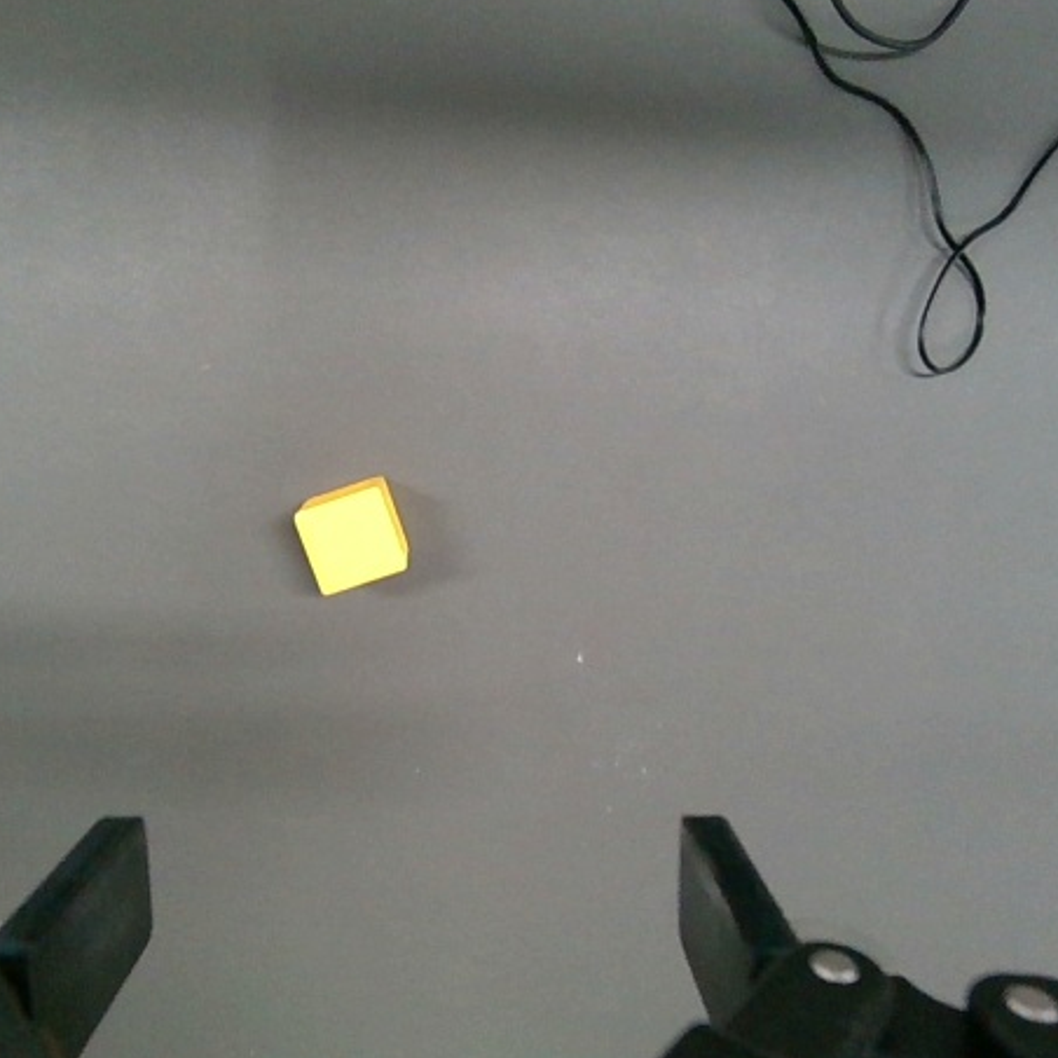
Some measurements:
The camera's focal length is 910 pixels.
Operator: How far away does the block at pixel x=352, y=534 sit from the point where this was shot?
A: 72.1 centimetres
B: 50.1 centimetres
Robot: B
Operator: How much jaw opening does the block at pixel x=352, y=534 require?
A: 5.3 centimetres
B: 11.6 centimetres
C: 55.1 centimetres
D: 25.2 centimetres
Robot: A
